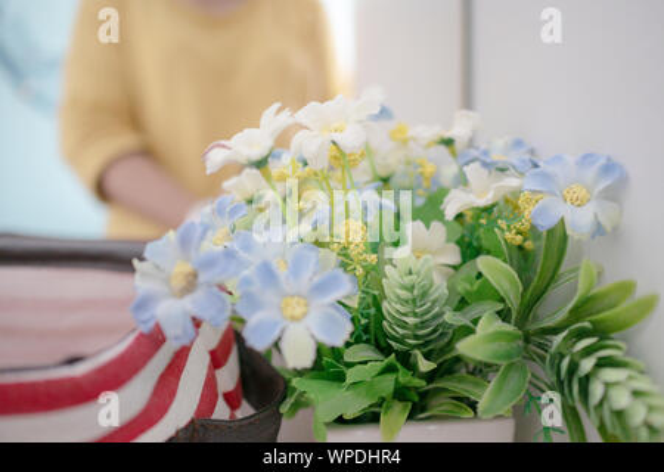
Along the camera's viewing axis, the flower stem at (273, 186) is 31.4 centimeters out.
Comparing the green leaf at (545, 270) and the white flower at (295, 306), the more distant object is the green leaf.
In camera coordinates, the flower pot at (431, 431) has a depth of 31.3 centimeters.
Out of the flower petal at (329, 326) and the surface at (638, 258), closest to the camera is the flower petal at (329, 326).
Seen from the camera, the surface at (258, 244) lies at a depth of 27.5 centimeters.
